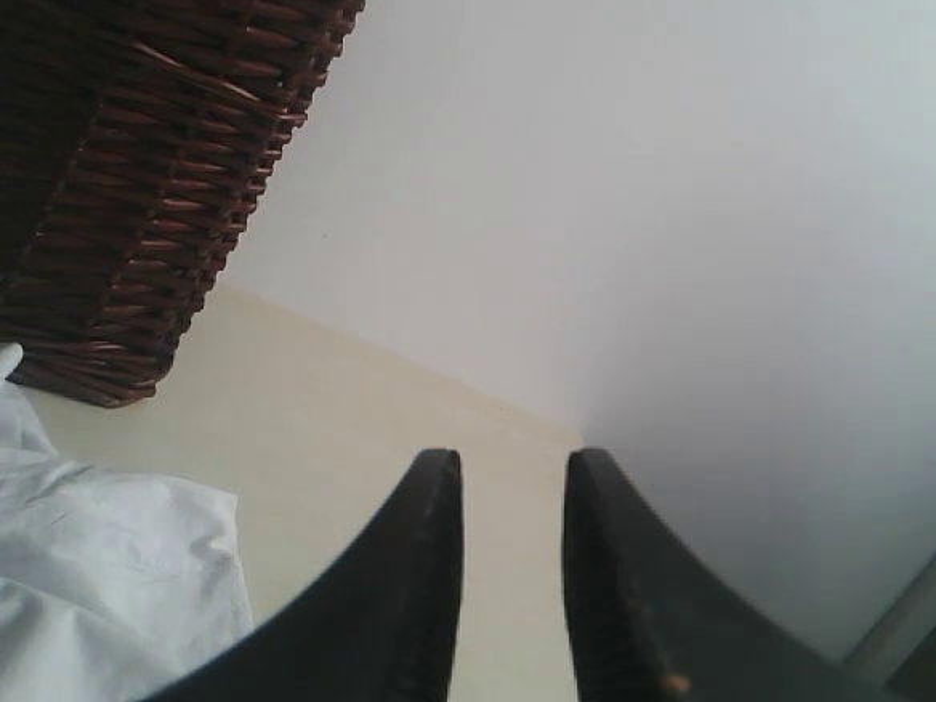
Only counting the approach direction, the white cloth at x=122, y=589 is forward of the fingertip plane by 7.4 in.
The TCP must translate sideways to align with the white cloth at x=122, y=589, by 6.8 in to the left.
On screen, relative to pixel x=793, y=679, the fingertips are higher.
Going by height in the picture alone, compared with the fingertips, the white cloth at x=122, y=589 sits lower.
